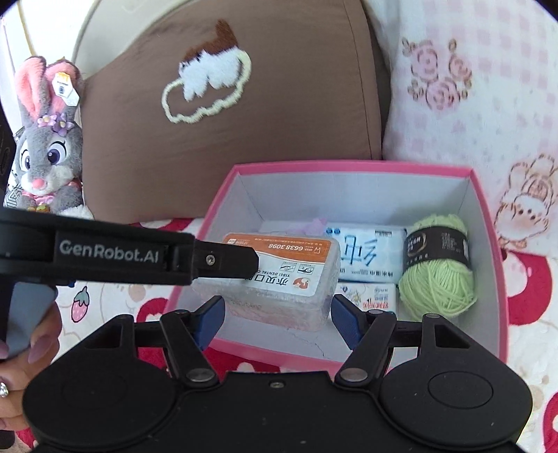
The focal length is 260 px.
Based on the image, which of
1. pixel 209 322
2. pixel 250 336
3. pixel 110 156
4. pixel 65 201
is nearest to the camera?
pixel 209 322

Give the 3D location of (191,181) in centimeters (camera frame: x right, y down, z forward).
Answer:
(-12.3, -8.7, 35.8)

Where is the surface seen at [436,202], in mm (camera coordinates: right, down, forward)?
(188, -45, 261)

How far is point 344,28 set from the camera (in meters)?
0.187

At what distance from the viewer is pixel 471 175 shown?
0.699 ft

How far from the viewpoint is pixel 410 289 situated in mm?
221

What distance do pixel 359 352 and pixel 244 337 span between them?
0.812 ft

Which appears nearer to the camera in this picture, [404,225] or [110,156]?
[404,225]

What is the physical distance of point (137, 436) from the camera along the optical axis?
0.034m

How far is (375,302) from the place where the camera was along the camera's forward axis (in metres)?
0.255

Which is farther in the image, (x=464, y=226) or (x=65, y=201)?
(x=65, y=201)

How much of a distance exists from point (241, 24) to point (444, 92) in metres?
0.223

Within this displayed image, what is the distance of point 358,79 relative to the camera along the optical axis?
222mm

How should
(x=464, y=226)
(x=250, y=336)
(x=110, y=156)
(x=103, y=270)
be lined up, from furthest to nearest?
(x=110, y=156)
(x=250, y=336)
(x=464, y=226)
(x=103, y=270)

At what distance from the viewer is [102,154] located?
402mm

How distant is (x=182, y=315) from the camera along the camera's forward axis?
9.5cm

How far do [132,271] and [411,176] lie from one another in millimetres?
273

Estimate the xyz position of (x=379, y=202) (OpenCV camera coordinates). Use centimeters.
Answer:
(12.5, -4.7, 29.4)

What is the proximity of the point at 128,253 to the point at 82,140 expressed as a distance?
0.603 meters

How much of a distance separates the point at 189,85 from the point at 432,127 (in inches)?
11.47

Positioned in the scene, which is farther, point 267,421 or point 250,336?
point 250,336

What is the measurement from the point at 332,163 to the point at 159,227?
13.47 inches

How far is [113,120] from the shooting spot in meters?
0.366
